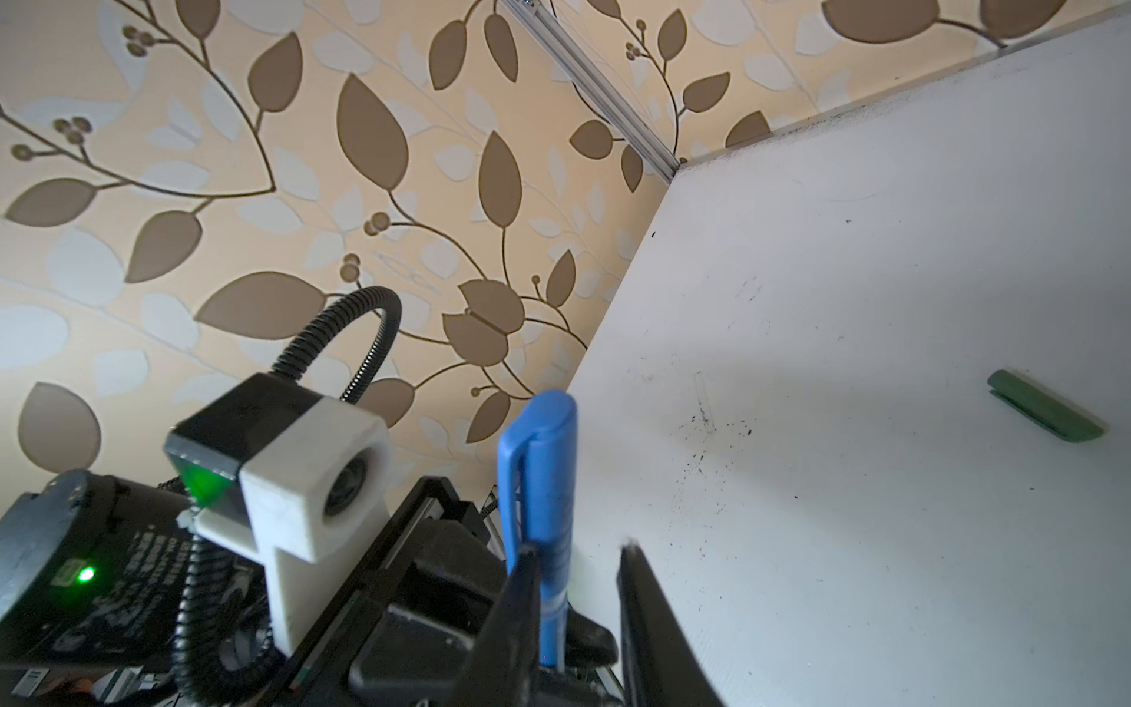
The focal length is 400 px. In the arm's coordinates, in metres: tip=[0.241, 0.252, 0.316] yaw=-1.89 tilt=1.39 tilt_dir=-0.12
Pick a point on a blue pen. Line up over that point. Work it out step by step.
Blue pen: pixel (539, 438)
Spot straight below the gripper: (575, 569)
Error right in the image ~ 0.021 m (as if seen from straight overhead; perspective puts the point's pixel left of the landing spot)
Error up in the image ~ 0.010 m
Image right, in the arm's axes = (cos(yaw), sin(yaw)) = (cos(-1.89), sin(-1.89)) = (-0.314, -0.949)
Image up, in the arm's axes = (-sin(yaw), cos(yaw)) = (0.949, -0.314)
Move = error right * image right + error up * image up = 0.021 * (-0.314, -0.949) + 0.010 * (0.949, -0.314) = (0.003, -0.023) m
Target = tip + move = (0.241, 0.252) + (0.003, -0.023) = (0.244, 0.229) m
Length of the move = sqrt(0.003**2 + (-0.023)**2) = 0.023 m
Already lined up (within 0.02 m)? 0.023 >= 0.02, so no
